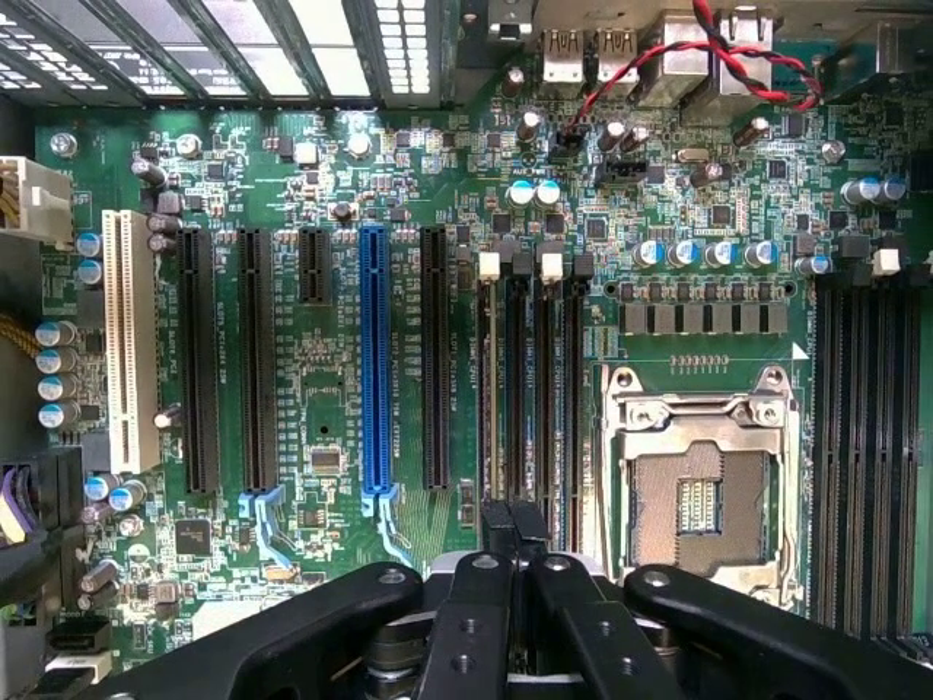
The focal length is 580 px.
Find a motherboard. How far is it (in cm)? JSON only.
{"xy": [360, 327], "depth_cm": 20.2}
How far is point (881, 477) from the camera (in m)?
0.211
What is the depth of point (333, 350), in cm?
20.2
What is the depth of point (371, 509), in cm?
19.3
